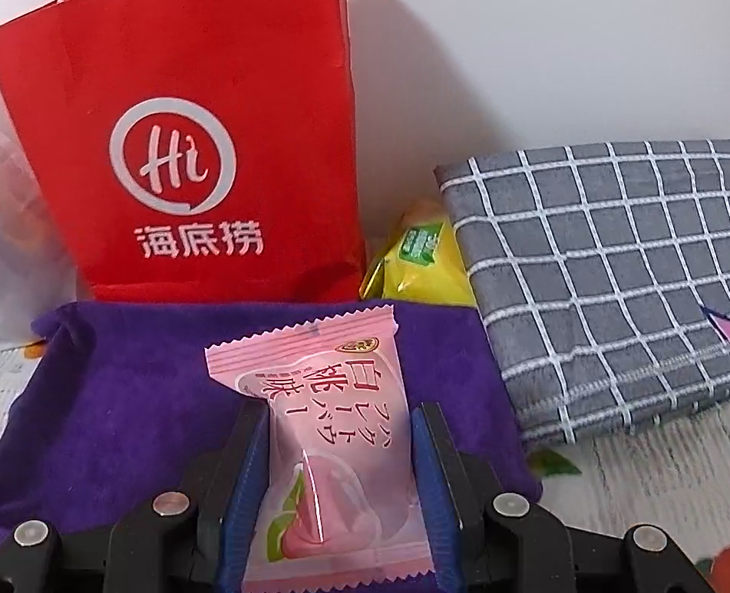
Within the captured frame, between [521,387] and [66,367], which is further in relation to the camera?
[66,367]

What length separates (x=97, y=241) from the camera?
1.017ft

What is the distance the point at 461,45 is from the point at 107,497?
424 millimetres

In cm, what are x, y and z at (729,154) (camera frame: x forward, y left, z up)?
(35.4, -36.7, 14.0)

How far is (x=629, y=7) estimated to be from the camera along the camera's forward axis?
0.30 metres

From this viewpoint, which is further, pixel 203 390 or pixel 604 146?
pixel 604 146

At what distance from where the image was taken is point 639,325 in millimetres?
309

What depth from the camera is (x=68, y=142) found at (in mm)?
250

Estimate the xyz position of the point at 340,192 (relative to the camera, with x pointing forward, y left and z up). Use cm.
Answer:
(29.4, 1.5, 6.6)

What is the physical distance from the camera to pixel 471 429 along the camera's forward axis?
270 mm

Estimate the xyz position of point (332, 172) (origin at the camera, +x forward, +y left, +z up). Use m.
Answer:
(0.283, 0.019, 0.076)

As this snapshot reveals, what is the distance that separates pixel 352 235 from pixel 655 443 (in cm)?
26.5

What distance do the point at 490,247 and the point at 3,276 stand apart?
0.38 meters

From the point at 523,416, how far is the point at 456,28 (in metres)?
0.29

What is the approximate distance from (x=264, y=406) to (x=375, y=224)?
34.7cm

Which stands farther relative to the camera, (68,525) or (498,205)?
(498,205)

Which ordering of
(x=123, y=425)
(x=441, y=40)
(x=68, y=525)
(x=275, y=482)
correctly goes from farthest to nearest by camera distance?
(x=441, y=40) → (x=123, y=425) → (x=68, y=525) → (x=275, y=482)

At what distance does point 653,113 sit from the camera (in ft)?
1.21

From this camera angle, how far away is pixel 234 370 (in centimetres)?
12.1

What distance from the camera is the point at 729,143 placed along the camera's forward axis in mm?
357

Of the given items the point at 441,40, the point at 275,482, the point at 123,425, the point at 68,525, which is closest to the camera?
the point at 275,482

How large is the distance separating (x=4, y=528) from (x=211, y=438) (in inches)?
6.25

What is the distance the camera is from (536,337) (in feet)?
0.96
